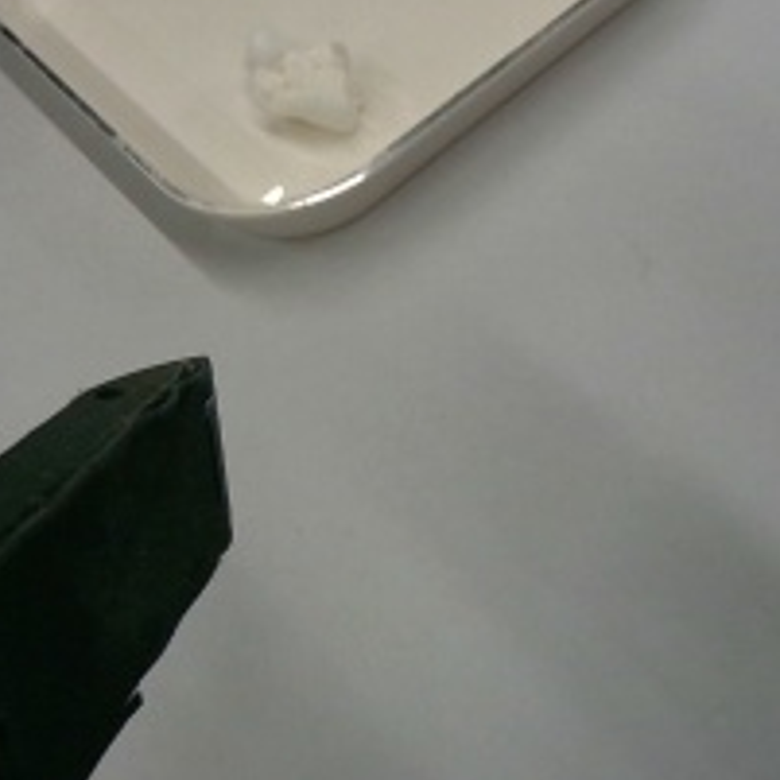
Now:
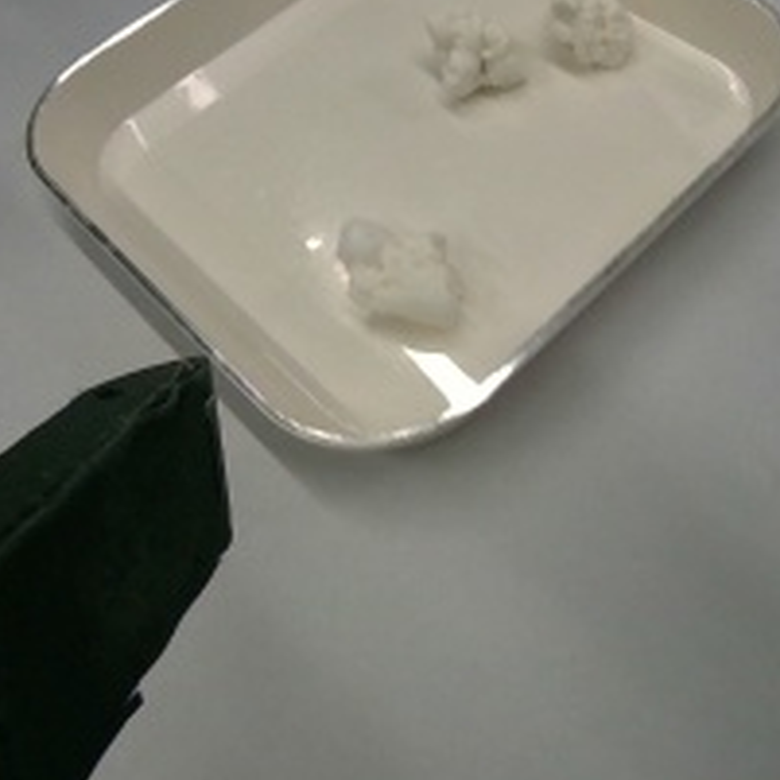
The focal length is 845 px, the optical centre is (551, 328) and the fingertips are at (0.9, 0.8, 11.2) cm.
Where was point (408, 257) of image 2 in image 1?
[308, 62]
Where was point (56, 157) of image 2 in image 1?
out of view
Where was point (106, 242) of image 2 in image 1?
[17, 43]
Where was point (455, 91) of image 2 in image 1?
out of view
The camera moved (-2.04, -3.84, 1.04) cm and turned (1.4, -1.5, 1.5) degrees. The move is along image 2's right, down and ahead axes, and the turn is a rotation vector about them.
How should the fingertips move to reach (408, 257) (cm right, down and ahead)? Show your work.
In image 1: (308, 62)
Lens distortion: small
Without the rotation = (308, 62) rotated by (-1.4, 1.5, -1.5) degrees = (327, 92)
Parallax in y = 92 − 257 = -165 px
Pixels from centre = 92 − 328 = -236 px
Depth = (focal length × move down − pixels from centre × move ahead) ÷ parallax = (845 × (-3.84) − (-236) × 1.04) ÷ (-165) = (-3244.8 − (-245.44)) ÷ (-165) = -2999.36 ÷ (-165) = 18.2 cm
Right of the camera = (x − centre x) × depth ÷ focal length = (408 − 551) × 18.2 ÷ 845 = -3.1 cm
Down from the camera = (y − centre y) × depth ÷ focal length = (257 − 328) × 18.2 ÷ 845 = -1.5 cm
From the fingertips = (right, down, depth) − fingertips = (-3.1, -1.5, 18.2) − (0.9, 0.8, 11.2) = (-4.0, -2.3, 7.0) cm
Is that point where the fingertips would close? no
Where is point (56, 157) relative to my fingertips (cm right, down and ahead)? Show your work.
In image 1: out of view, so can't triangulate
Estimated depth ≈ 20.7 cm
Right of the camera = (x − centre x) × depth ÷ focal length = (56 − 551) × 20.7 ÷ 845 = -12.1 cm
Down from the camera = (y − centre y) × depth ÷ focal length = (157 − 328) × 20.7 ÷ 845 = -4.2 cm
From the fingertips = (right, down, depth) − fingertips = (-12.1, -4.2, 20.7) − (0.9, 0.8, 11.2) = (-13.0, -5.0, 9.5) cm
Is that point where the fingertips would close? no
